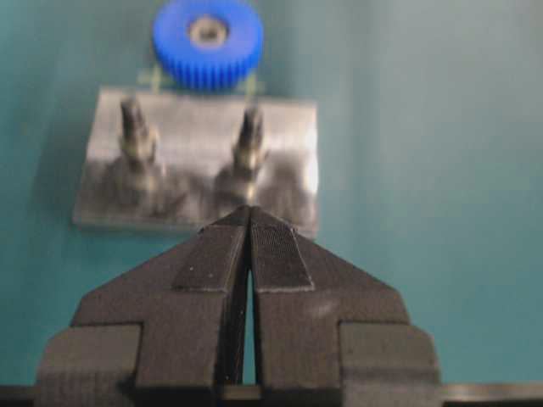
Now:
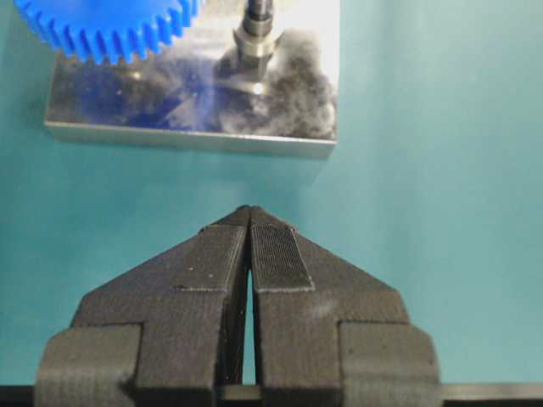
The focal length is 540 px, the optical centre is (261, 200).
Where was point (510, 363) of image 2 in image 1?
out of view
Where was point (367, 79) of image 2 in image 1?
[341, 189]
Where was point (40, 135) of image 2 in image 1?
[65, 231]
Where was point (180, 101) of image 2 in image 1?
[186, 203]
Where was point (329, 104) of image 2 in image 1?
[310, 206]
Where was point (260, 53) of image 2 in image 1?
[252, 165]
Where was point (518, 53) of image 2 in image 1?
[466, 170]
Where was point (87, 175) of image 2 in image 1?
[104, 264]
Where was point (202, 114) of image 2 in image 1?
[205, 212]
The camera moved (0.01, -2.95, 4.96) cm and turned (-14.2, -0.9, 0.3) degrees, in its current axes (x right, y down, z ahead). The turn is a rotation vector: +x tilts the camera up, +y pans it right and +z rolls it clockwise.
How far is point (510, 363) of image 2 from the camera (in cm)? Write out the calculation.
Match in image 1: out of view, so can't triangulate
Estimated depth ≈ 27.1 cm
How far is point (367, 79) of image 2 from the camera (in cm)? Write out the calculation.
Match in image 1: (341, 189)
Lens distortion: small
Corrected for the turn = (341, 189) rotated by (14.2, 0.9, -0.3) degrees = (352, 51)
Parallax in y = 51 - 79 = -28 px
Pixels from centre = 51 - 200 = -149 px
Depth = (focal length * move down - pixels from centre * move ahead) / parallax = (540 * (-2.95) - (-149) * 4.96) / (-28) = (-1593 - (-739.04)) / (-28) = -853.96 / (-28) = 30.5 cm
